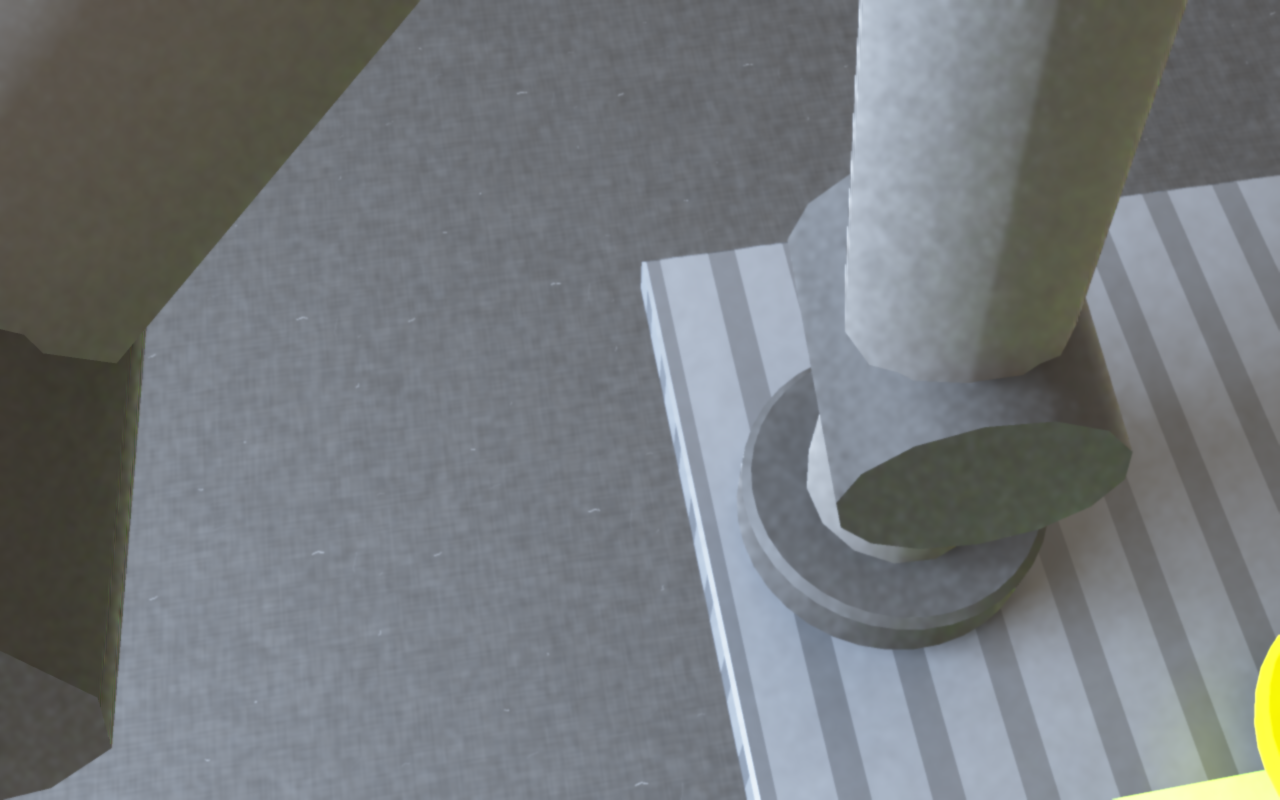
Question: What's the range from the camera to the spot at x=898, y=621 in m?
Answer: 0.583 meters

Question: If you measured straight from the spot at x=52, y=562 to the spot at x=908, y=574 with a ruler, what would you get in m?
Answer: 0.466 meters

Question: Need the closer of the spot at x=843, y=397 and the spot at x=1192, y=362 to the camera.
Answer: the spot at x=843, y=397

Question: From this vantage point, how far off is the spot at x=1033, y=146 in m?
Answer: 0.344 meters

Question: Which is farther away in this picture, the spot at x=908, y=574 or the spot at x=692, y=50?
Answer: the spot at x=692, y=50

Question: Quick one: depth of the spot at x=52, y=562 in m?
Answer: 0.169 meters

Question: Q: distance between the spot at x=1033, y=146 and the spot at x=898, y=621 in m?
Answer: 0.287 meters

